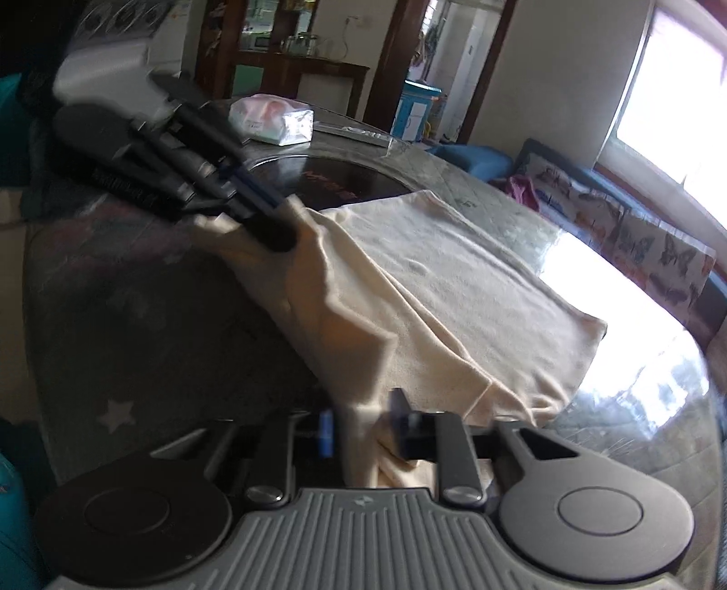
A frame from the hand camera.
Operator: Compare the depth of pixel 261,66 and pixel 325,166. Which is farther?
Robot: Pixel 261,66
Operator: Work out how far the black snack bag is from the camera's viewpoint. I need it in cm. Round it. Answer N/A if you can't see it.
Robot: N/A
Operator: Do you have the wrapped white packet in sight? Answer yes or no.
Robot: Yes
